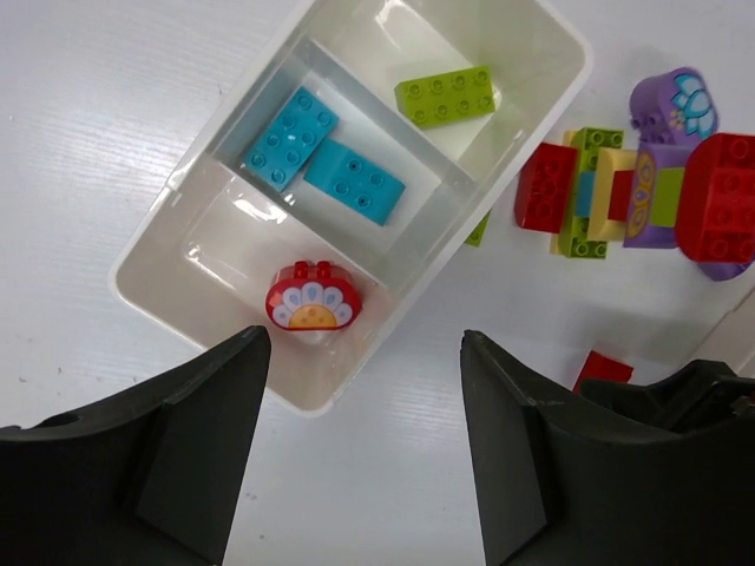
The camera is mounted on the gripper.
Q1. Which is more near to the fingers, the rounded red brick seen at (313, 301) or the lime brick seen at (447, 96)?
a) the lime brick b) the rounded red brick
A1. b

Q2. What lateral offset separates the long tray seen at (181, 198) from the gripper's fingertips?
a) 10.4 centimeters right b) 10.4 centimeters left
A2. b

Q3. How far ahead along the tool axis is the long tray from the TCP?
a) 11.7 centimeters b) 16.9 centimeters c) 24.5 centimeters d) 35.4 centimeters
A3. a

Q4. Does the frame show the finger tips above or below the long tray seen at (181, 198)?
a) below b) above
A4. a

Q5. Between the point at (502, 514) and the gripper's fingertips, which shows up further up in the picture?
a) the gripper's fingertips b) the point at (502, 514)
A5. a

